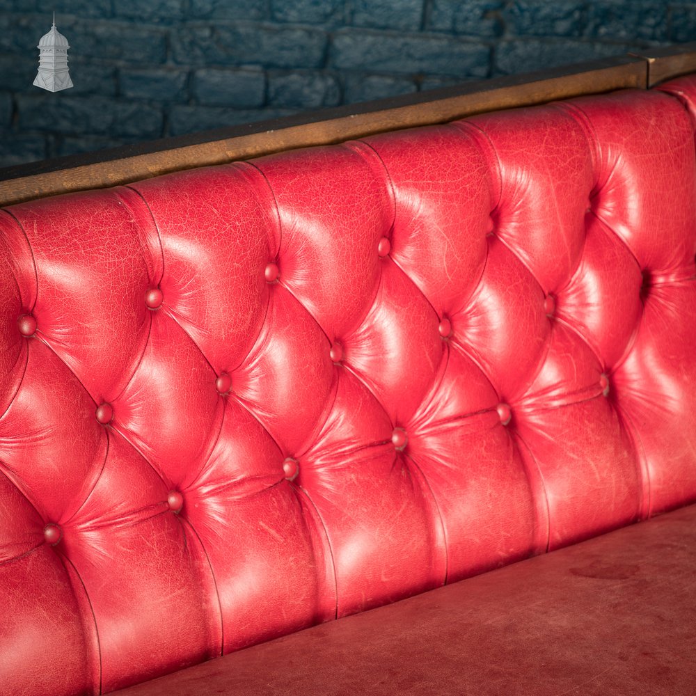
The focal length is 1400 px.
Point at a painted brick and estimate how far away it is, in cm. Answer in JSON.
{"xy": [408, 54], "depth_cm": 192.9}
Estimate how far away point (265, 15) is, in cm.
195.3
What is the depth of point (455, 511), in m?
1.183
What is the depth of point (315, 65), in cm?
196.2
